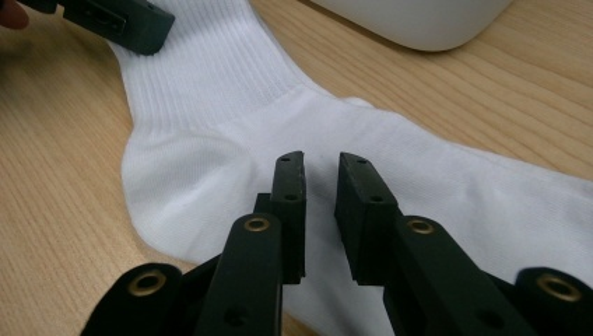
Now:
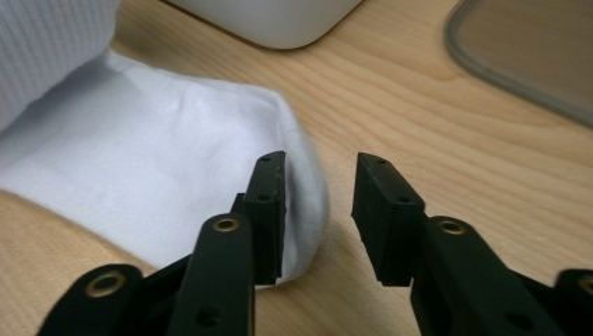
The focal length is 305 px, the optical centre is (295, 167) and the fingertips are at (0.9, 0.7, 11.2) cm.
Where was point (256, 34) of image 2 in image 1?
[393, 32]
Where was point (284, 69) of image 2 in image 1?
[426, 74]
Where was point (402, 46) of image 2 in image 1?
[566, 56]
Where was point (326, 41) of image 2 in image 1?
[472, 45]
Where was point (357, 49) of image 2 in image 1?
[511, 57]
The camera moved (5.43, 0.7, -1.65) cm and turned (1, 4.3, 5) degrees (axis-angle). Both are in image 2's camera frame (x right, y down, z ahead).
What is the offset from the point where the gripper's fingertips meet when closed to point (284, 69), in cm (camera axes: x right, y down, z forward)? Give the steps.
In image 1: (426, 74)
Lens distortion: small
Without the rotation = (426, 74) rotated by (-1, -4.3, -5) degrees = (391, 73)
Parallax in x = 391 - 284 = 107 px
Pixels from centre = 391 - 295 = 96 px
Depth = (focal length · move right - pixels from centre · move ahead) / parallax = (305 · 5.43 - 96 · (-1.65)) / 107 = (1656.15 - (-158.4)) / 107 = 1814.55 / 107 = 17.0 cm
Right of the camera = (x - centre x) · depth / focal length = (284 - 295) · 17.0 / 305 = -0.6 cm
Down from the camera = (y - centre y) · depth / focal length = (69 - 167) · 17.0 / 305 = -5.5 cm
From the fingertips = (right, down, depth) - fingertips = (-0.6, -5.5, 17.0) - (0.9, 0.7, 11.2) = (-1.5, -6.2, 5.8) cm
Between the fingers? no
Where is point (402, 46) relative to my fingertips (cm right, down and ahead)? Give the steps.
In image 1: (566, 56)
Lens distortion: small
Without the rotation = (566, 56) rotated by (-1, -4.3, -5) degrees = (516, 48)
Parallax in x = 516 - 402 = 114 px
Pixels from centre = 516 - 295 = 221 px
Depth = (focal length · move right - pixels from centre · move ahead) / parallax = (305 · 5.43 - 221 · (-1.65)) / 114 = (1656.15 - (-364.65)) / 114 = 2020.8 / 114 = 17.7 cm
Right of the camera = (x - centre x) · depth / focal length = (402 - 295) · 17.7 / 305 = 6.2 cm
Down from the camera = (y - centre y) · depth / focal length = (46 - 167) · 17.7 / 305 = -7.0 cm
From the fingertips = (right, down, depth) - fingertips = (6.2, -7.0, 17.7) - (0.9, 0.7, 11.2) = (5.3, -7.7, 6.5) cm
Between the fingers? no
